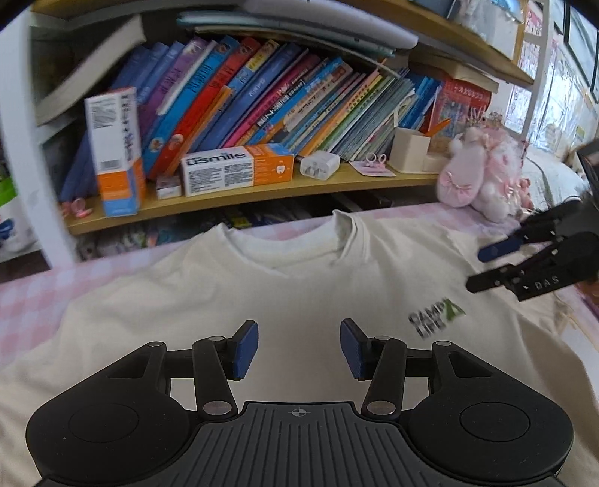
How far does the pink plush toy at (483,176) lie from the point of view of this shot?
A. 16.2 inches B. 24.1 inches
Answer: A
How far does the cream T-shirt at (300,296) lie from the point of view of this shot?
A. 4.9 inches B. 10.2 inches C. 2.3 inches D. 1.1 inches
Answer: B
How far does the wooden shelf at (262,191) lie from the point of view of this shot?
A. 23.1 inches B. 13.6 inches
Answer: B
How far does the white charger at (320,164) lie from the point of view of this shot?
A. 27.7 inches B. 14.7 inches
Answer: B
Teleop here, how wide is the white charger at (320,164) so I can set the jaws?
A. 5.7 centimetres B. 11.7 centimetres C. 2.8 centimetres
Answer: A
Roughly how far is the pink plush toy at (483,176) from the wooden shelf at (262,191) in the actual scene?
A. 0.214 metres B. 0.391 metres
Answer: B
